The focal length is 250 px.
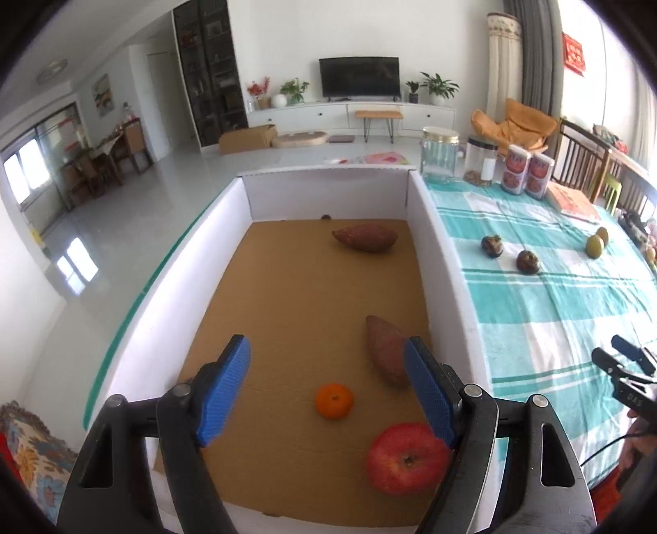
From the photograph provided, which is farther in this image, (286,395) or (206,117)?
(206,117)

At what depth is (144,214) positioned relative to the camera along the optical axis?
1959 mm

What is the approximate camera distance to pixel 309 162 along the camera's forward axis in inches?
80.60

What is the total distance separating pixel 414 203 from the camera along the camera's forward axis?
34.1 cm

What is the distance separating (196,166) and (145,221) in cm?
104.8

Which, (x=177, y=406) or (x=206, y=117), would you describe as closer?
(x=177, y=406)

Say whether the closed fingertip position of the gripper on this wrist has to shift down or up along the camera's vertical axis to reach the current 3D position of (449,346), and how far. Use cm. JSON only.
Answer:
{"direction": "down", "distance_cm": 3.0}

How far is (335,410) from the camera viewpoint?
204mm

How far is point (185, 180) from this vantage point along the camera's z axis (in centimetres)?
230.7

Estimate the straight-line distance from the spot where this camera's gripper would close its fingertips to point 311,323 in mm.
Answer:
166

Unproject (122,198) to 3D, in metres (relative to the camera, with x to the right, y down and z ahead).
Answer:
(-2.663, -0.972, 2.455)

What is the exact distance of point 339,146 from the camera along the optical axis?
228.9cm

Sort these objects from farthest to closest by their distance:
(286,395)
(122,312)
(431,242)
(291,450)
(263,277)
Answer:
(122,312)
(263,277)
(431,242)
(286,395)
(291,450)

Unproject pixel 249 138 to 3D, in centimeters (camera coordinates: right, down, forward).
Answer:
(-83.2, -146.2, 241.6)

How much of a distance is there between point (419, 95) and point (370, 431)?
300.8cm

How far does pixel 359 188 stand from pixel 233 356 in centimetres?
36.1

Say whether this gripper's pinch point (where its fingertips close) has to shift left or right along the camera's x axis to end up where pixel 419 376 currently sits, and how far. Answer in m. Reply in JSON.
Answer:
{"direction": "right", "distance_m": 0.038}

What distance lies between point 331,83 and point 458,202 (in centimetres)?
260.8

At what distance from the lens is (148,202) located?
7.055 ft

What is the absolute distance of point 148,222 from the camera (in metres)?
1.844

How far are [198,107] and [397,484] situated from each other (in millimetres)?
3624

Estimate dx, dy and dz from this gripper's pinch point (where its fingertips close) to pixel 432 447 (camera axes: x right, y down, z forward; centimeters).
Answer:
(7.9, 9.4, 1.1)

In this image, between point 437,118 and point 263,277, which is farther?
point 437,118

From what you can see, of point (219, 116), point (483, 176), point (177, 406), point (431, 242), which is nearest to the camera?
point (177, 406)

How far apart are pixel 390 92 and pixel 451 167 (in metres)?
2.434

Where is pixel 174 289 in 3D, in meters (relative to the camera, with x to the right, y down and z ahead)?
(-0.172, 0.020, 0.254)

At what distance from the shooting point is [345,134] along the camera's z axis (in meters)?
2.509
